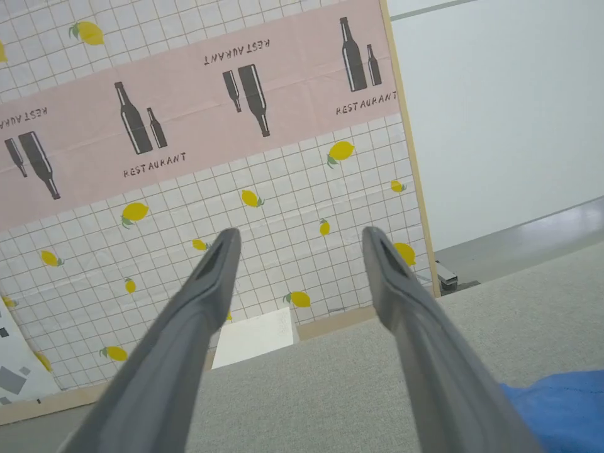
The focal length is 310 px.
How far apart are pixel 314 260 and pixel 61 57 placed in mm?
853

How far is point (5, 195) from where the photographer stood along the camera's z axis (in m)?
0.764

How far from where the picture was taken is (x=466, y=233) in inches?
46.38

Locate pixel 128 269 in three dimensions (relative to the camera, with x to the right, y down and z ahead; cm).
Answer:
(-50.5, 12.5, 86.8)

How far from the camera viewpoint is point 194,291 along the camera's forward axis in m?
0.080

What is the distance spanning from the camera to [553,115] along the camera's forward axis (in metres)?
1.096

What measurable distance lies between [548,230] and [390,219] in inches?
30.61

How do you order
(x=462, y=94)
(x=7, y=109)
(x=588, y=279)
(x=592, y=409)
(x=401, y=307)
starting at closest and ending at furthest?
1. (x=401, y=307)
2. (x=592, y=409)
3. (x=588, y=279)
4. (x=7, y=109)
5. (x=462, y=94)

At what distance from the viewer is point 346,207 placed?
2.962 ft

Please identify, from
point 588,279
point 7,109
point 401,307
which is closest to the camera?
point 401,307

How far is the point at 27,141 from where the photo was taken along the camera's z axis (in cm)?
73.8

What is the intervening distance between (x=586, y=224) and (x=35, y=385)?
209.5 cm

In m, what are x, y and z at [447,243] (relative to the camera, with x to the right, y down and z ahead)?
(0.546, 0.064, 1.179)

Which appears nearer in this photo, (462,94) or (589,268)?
(589,268)

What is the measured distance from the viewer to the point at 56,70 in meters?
0.705

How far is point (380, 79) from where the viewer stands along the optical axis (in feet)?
2.686

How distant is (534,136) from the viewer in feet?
3.634

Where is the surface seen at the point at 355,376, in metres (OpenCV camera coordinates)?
(0.061, 0.170, 0.354)

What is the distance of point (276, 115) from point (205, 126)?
191 millimetres

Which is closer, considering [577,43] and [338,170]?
[338,170]

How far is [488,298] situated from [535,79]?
1.038m

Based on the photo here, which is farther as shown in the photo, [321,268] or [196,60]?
[321,268]

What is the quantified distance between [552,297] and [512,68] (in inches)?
38.80
